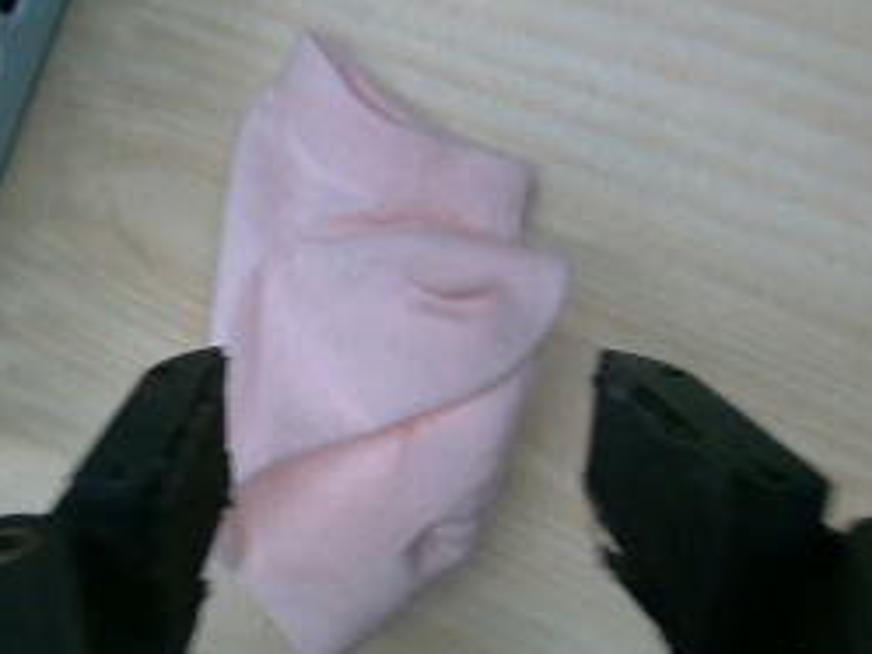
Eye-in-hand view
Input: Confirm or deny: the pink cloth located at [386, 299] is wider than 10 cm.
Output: No
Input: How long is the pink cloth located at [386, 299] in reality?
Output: Roughly 11.4 cm
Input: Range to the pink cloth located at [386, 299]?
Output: Roughly 16.5 cm
